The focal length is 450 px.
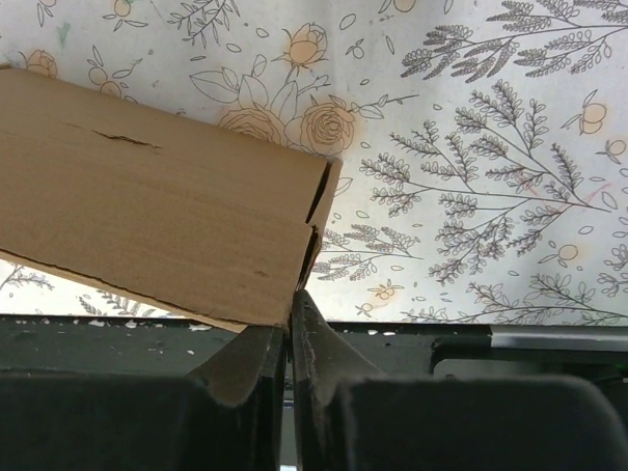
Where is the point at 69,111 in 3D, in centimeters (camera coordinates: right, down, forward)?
(-10.0, -5.1, 17.8)

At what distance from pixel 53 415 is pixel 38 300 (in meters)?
0.311

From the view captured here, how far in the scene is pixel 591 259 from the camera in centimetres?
23.6

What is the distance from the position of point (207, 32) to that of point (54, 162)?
110mm

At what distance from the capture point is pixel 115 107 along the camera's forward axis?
0.684ft

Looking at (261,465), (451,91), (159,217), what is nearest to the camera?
(261,465)

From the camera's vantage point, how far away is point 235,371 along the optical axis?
0.079 metres

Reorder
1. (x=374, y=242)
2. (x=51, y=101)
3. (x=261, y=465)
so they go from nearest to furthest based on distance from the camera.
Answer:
(x=261, y=465) → (x=51, y=101) → (x=374, y=242)

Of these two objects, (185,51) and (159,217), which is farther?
(185,51)

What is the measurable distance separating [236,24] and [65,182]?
0.394ft

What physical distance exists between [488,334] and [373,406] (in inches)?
9.91

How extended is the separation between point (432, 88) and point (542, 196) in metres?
0.077

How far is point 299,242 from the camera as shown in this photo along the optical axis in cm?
13.8

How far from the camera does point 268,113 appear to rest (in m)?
0.225

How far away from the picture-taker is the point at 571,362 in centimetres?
25.3

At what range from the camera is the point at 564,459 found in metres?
0.030

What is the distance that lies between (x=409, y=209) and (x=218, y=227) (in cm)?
13.0

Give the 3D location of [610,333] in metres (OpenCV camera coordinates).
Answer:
(0.163, 0.054, 0.252)

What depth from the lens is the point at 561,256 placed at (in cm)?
23.7

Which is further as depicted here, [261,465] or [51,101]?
[51,101]

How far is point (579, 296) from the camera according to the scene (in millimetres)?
245

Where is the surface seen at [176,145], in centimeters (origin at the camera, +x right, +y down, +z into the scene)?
(-5.5, -3.6, 17.9)

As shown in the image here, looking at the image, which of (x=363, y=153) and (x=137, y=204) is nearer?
(x=137, y=204)
